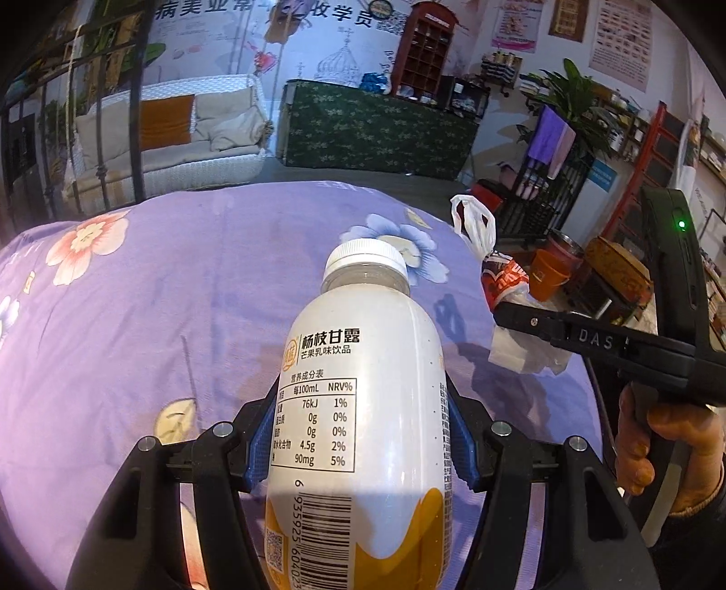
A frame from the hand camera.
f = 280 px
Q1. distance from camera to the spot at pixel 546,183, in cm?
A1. About 142.9cm

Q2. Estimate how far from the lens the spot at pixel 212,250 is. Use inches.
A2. About 10.9in

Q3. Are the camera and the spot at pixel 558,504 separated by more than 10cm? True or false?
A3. False

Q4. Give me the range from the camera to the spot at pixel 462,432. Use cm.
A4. About 7.5cm

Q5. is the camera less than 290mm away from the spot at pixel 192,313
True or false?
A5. True

